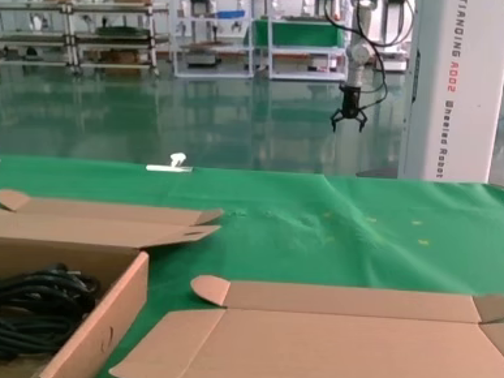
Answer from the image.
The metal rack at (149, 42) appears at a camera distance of 472.8 centimeters.
